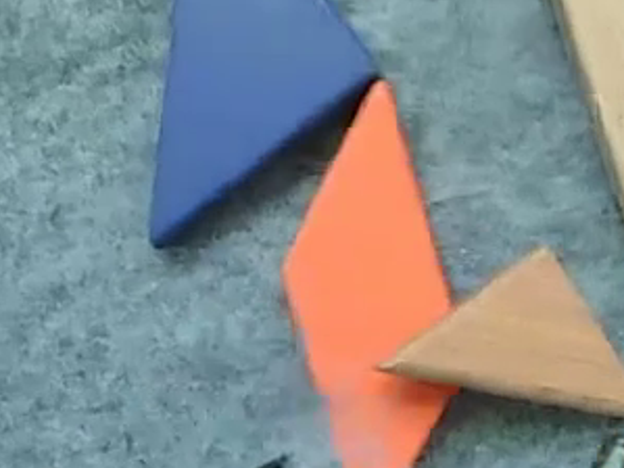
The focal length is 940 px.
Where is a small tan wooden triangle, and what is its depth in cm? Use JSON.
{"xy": [524, 343], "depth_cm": 14.3}
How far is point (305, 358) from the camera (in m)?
0.162
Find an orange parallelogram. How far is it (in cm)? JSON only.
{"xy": [364, 289], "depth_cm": 15.0}
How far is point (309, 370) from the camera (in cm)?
16.2
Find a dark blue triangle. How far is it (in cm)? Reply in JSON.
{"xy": [243, 59], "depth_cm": 14.7}
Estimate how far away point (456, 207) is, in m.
0.155
